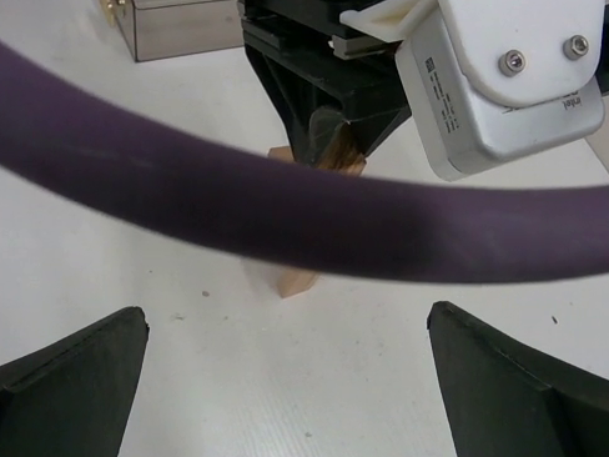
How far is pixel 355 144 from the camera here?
11.03 inches

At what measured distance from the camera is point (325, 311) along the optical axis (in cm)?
39.8

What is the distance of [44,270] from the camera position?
0.352 meters

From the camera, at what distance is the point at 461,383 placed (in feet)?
0.392

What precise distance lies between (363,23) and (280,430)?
286 millimetres

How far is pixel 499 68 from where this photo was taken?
0.380 feet

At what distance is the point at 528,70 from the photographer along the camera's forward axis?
117 millimetres

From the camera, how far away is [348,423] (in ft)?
1.183

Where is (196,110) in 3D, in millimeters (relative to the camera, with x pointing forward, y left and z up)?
(453, 98, 107)

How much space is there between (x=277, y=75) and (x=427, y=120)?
11.9cm

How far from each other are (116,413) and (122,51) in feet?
1.364

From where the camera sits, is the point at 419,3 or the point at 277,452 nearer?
the point at 419,3

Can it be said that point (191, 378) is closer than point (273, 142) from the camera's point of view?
Yes

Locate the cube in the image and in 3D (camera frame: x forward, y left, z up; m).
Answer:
(296, 281), at (0.371, 0.006, -0.040)

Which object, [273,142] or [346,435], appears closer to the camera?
[346,435]

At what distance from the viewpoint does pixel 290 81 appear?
0.235 metres

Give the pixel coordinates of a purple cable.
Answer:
(277,211)

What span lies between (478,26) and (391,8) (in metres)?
0.032

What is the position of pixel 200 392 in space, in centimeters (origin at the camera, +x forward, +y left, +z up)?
(34.2, 7.4, -11.6)
